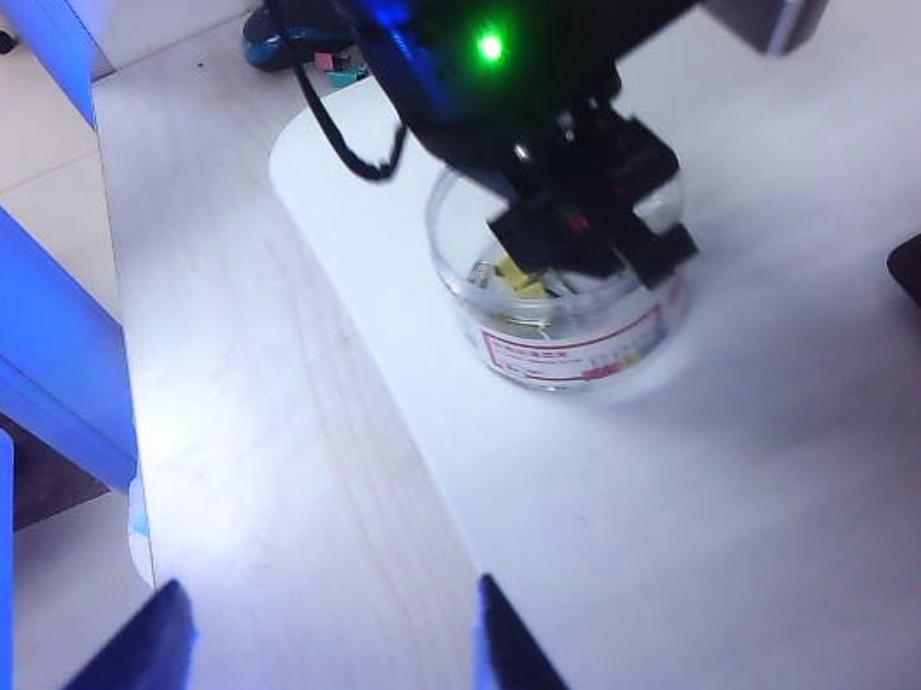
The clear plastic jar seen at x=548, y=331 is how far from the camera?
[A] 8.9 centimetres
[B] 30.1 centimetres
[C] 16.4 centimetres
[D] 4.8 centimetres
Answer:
[B]
